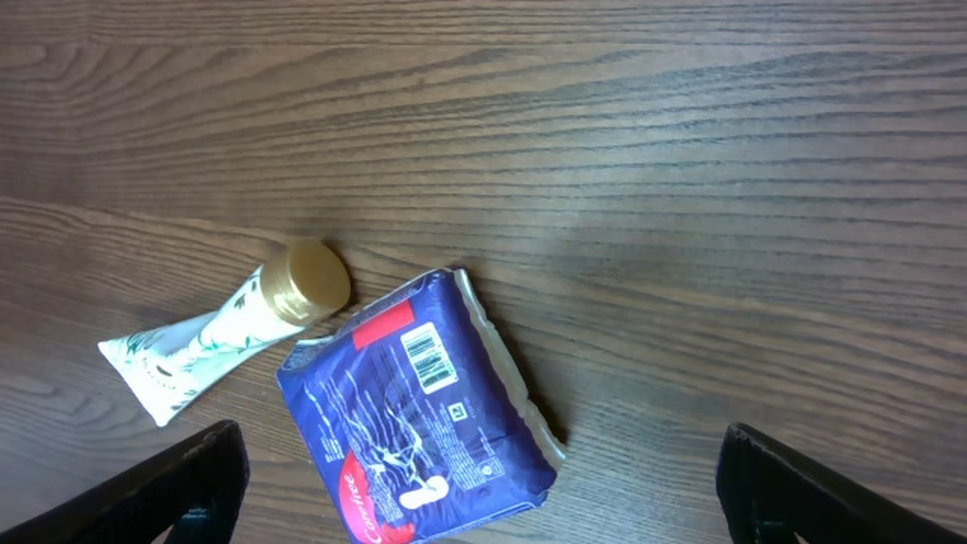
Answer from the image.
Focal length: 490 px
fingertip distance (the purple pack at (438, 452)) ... 16.7 cm
